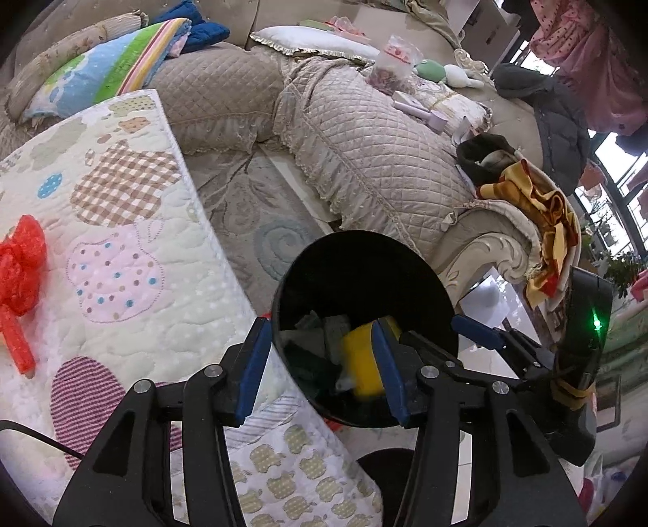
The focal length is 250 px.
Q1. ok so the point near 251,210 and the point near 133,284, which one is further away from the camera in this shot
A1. It's the point near 251,210.

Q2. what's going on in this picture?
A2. a black gripper is held over a dark round bin in a cluttered room, with a patchwork quilt on the left and a beige sofa covered in quilted fabric behind it.

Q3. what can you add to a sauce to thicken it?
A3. a cornstarch slurry

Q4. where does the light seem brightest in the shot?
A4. at the window on the right

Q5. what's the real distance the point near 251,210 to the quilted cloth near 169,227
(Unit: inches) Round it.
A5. About 27 inches apart.

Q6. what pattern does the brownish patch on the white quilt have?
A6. it has a brown and white checked pattern.

